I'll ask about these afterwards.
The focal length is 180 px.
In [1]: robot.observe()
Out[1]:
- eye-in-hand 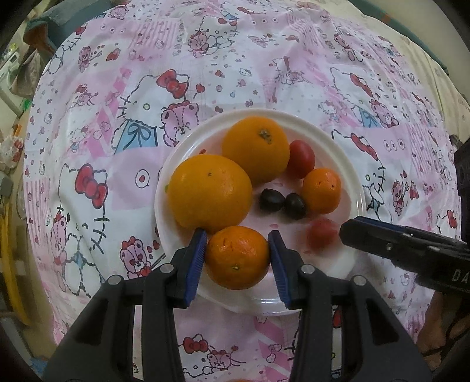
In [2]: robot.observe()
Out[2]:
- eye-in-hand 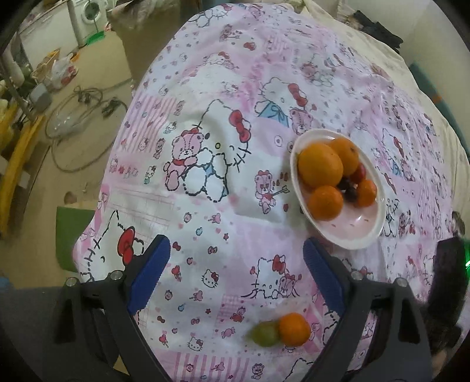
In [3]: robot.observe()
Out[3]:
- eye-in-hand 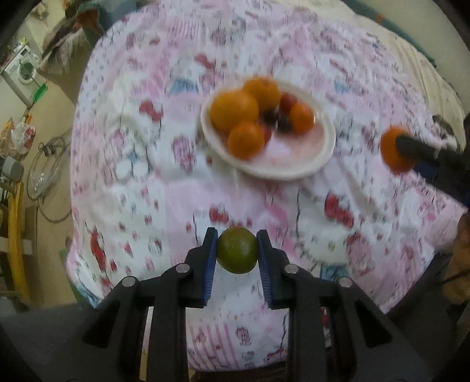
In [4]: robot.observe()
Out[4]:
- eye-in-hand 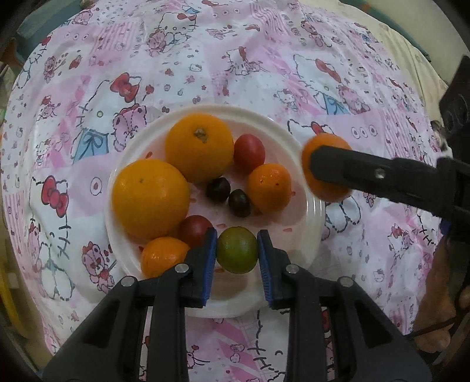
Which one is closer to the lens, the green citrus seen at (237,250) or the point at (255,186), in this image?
the green citrus seen at (237,250)
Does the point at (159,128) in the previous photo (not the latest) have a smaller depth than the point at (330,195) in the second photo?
nope
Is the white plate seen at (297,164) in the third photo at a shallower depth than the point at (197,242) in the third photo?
nope
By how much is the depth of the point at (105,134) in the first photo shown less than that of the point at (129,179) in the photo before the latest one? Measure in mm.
36mm
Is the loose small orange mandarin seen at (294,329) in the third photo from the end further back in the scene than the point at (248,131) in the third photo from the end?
nope
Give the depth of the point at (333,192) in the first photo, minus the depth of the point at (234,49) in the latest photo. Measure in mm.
-60mm
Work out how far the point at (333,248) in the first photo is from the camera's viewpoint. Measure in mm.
147mm
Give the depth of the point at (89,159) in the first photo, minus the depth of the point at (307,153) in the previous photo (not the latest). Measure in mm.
-98mm
